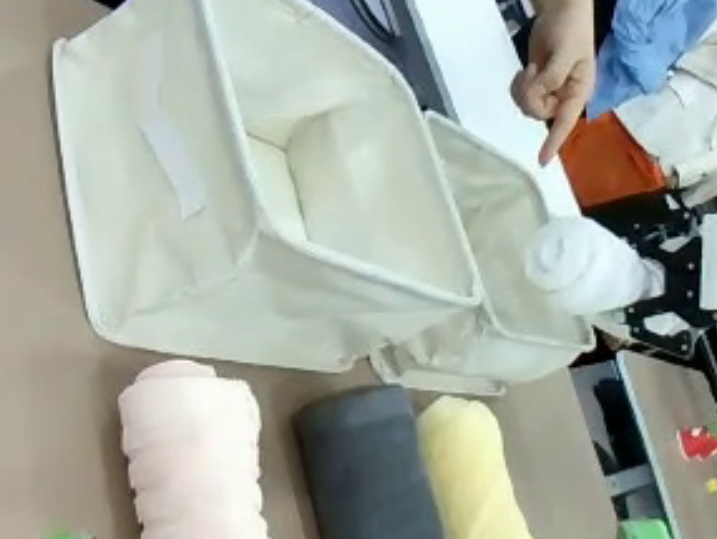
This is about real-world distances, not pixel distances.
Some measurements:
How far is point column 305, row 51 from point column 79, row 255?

24.8 cm.

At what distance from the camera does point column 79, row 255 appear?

52.3 cm.

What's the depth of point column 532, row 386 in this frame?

111.3 cm.

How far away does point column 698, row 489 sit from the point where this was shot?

224.9 cm.

